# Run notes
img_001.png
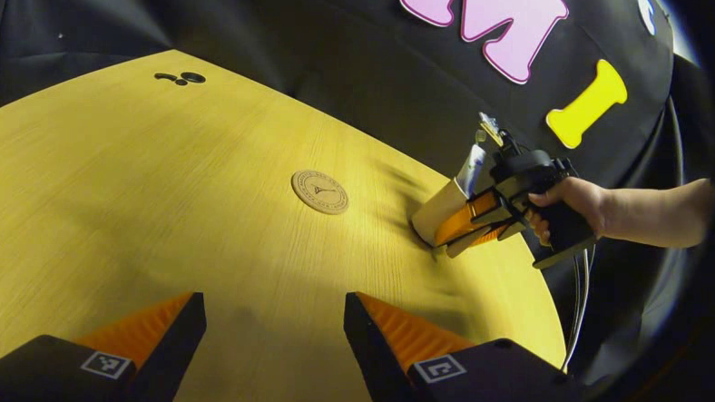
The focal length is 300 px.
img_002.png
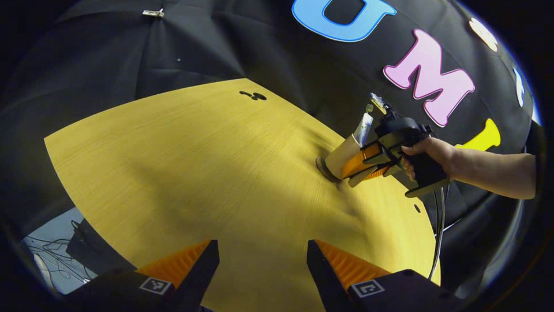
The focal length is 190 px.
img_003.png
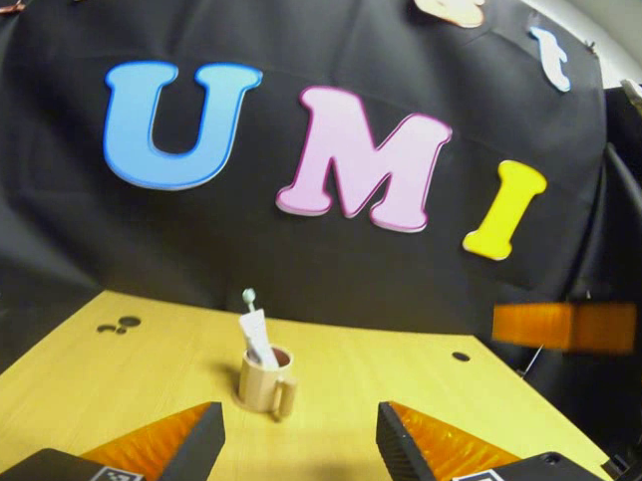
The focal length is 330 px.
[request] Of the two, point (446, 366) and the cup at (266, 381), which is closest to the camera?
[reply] the cup at (266, 381)
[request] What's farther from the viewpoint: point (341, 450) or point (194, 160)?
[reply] point (194, 160)
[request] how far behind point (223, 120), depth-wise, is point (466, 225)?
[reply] 15.9 centimetres
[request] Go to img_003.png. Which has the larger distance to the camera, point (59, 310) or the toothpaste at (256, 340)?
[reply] point (59, 310)
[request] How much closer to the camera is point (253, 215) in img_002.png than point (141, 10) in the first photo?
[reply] 13.5 centimetres
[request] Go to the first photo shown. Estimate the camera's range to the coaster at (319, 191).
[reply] 40.3 centimetres
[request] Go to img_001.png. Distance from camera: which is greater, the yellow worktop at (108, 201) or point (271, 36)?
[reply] point (271, 36)
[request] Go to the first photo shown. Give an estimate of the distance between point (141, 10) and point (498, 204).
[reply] 80.4 centimetres
